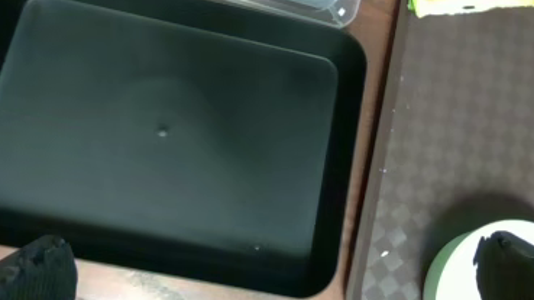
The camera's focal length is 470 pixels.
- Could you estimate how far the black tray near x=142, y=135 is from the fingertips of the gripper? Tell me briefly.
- The black tray near x=142, y=135 is 10.4 inches away.
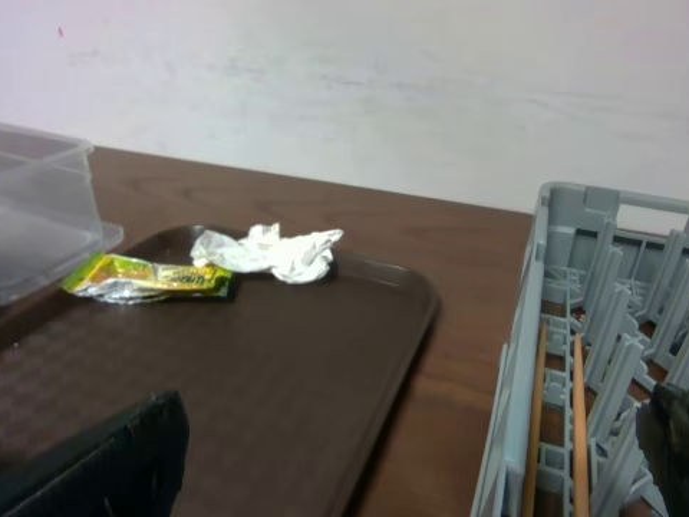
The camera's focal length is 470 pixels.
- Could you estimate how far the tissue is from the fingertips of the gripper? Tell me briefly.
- The tissue is 13.8 inches away.
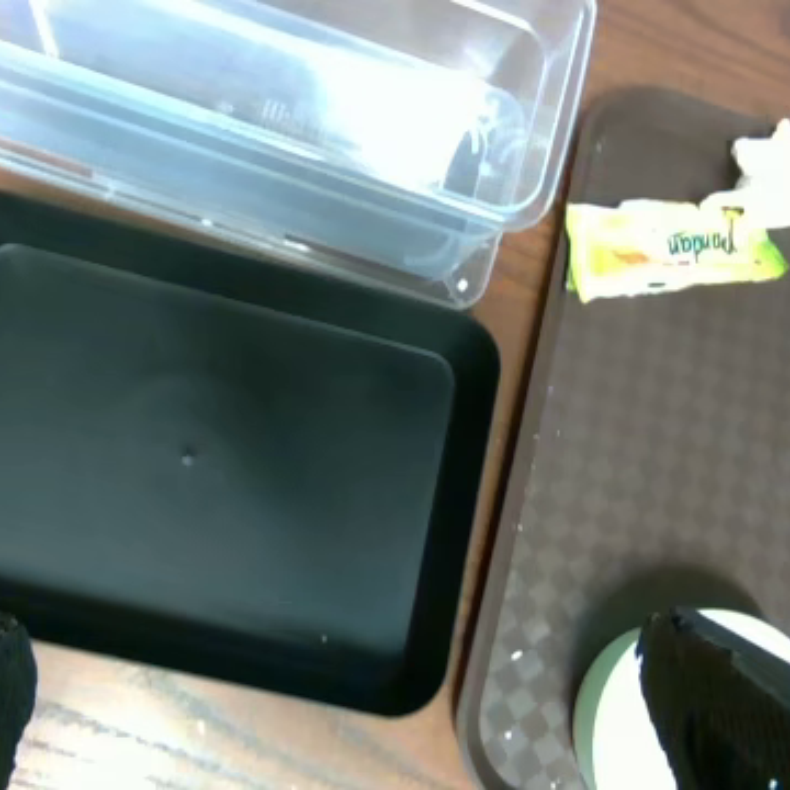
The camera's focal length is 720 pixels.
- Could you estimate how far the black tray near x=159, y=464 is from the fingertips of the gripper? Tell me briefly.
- The black tray near x=159, y=464 is 10.3 inches away.
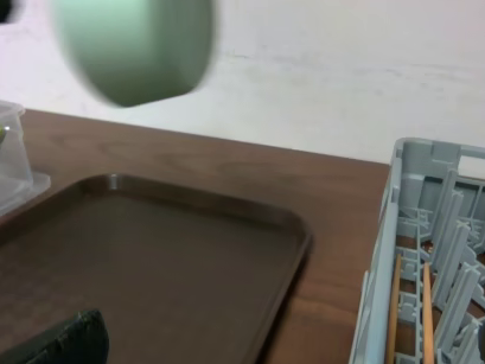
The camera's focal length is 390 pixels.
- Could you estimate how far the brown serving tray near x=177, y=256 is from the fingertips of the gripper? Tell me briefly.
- The brown serving tray is 12.0 inches away.
